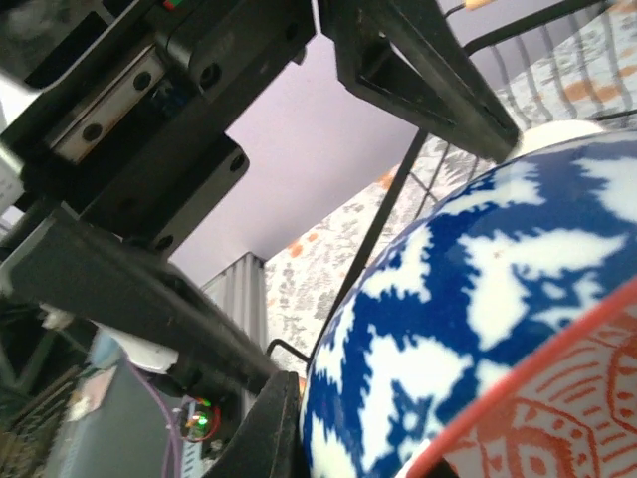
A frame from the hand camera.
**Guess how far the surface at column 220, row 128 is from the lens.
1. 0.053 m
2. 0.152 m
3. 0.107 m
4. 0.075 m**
2.

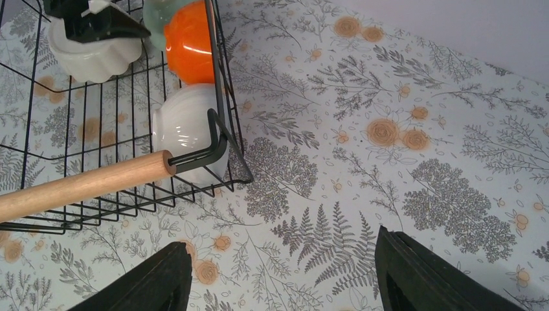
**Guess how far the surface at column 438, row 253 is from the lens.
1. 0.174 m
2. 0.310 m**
2.

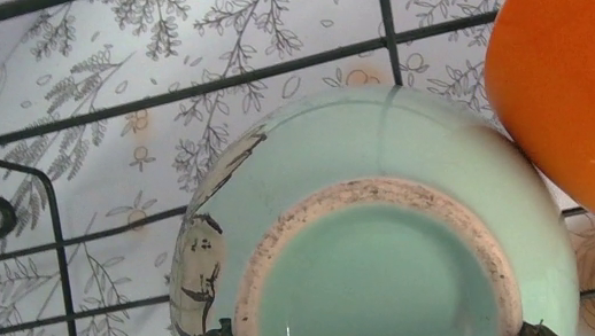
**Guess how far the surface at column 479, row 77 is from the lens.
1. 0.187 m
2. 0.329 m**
1.

